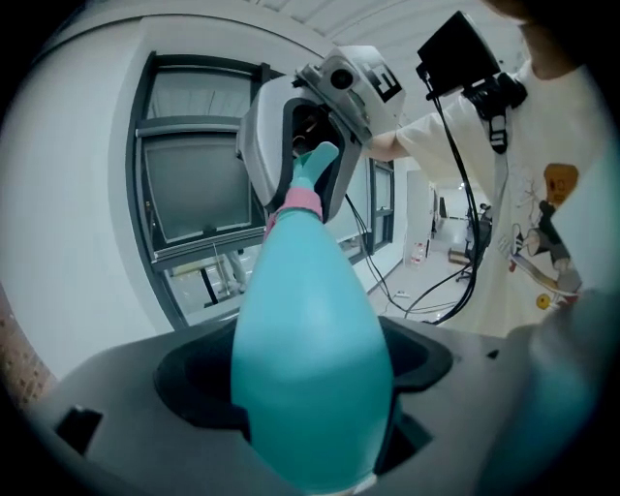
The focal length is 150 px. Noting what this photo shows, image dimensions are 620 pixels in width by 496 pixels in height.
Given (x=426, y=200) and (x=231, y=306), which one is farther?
(x=426, y=200)

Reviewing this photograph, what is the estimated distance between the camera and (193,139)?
0.714m

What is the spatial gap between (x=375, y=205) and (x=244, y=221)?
1.926 m

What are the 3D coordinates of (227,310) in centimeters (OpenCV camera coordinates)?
(-80.0, 61.3, 126.5)

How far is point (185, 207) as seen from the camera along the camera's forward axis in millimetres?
904

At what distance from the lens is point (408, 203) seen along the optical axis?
253.8 centimetres

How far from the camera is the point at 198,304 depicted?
1711 mm

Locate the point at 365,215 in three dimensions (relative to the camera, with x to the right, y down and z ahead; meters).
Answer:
(0.888, -0.510, 2.168)

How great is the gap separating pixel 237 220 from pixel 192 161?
0.615 m

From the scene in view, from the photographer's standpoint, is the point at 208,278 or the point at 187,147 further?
the point at 208,278

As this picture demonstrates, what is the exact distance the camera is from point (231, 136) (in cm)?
85.7

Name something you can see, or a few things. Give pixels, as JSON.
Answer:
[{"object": "pink collar", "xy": [295, 201]}, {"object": "spray bottle", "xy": [305, 358]}]

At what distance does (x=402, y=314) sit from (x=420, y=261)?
154.6cm

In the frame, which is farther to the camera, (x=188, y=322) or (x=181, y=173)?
(x=188, y=322)

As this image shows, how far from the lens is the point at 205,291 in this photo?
1781 mm

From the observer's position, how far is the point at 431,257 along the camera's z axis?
2834mm

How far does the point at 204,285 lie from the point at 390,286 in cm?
274.7

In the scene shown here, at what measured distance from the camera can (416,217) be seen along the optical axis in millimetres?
2452
